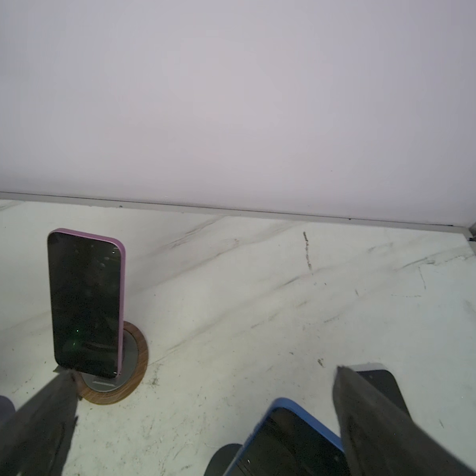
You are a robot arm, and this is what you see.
- Left or right of the claw is the blue-edged phone at (291, 445)?
A: left B: right
- B
- Going by the picture from the wrist, should the gripper shift up or shift down to point at the blue-edged phone at (291, 445)?
A: up B: down
- B
- Along the approach direction, how far is the blue-edged phone at (291, 445) past the fingertips?
A: 69 mm B: 34 mm
- B
